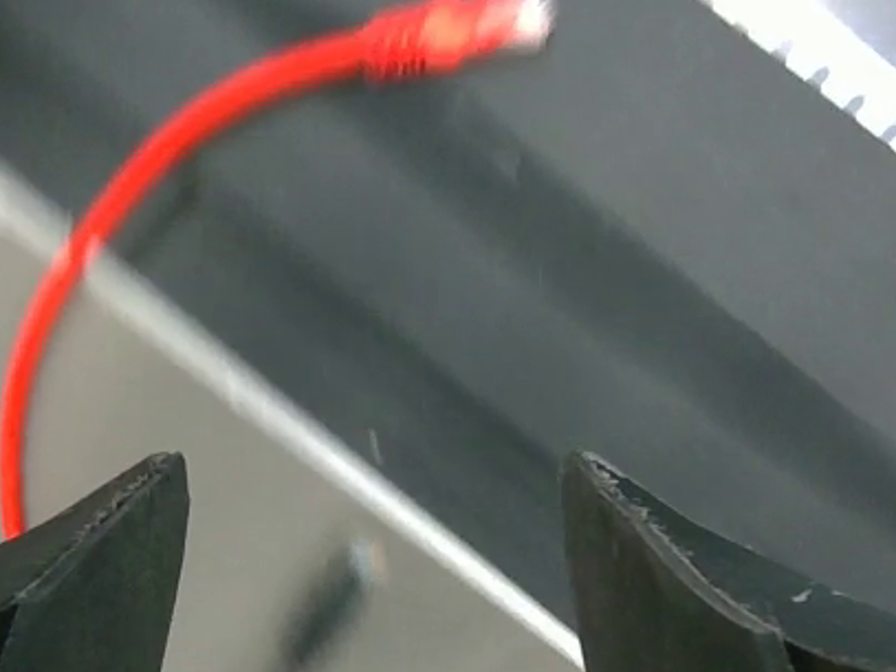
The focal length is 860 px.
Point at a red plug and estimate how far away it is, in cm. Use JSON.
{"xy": [430, 36], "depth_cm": 21.1}
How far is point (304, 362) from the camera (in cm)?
24.4
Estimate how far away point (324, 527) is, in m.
0.250
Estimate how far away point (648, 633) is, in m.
0.102
